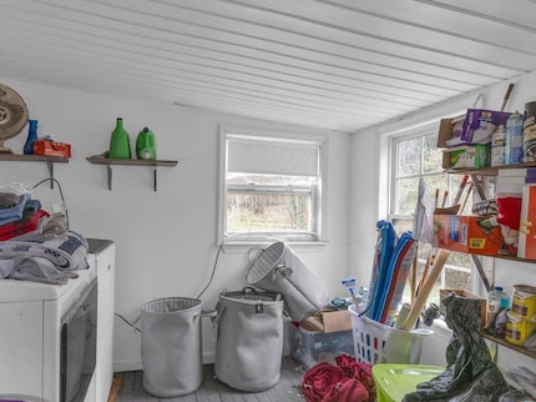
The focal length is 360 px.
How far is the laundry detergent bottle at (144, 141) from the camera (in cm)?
256.1
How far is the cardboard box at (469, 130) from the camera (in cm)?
157.8
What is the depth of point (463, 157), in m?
1.597
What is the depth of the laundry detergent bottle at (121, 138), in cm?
250.8
